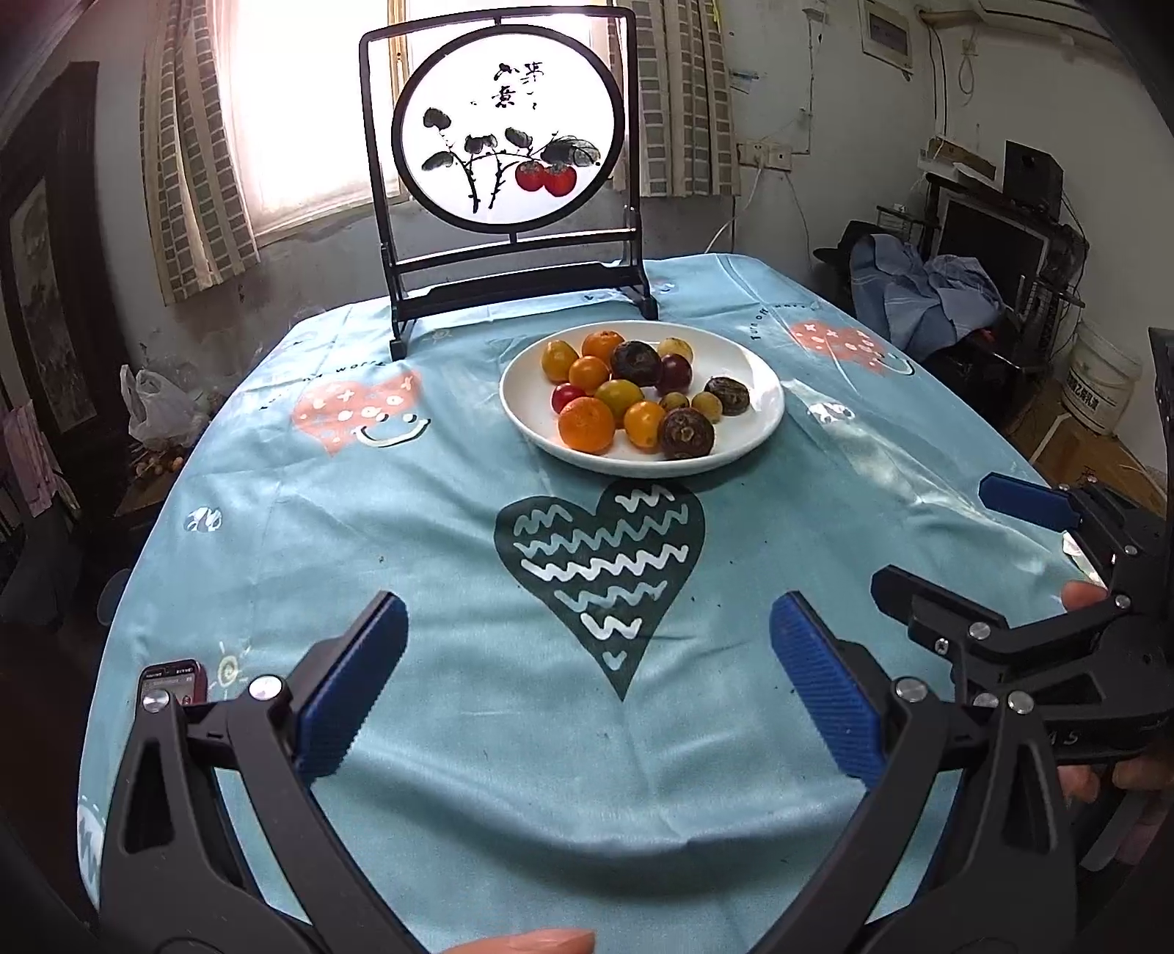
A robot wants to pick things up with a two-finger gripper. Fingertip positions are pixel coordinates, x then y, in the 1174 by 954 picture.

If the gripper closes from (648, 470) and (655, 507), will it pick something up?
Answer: Yes

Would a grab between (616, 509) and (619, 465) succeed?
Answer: Yes

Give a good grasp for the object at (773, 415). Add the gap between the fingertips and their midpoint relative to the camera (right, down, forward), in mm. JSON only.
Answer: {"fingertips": [[727, 423], [796, 458]], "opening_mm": 69, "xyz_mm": [147, -21, 360]}

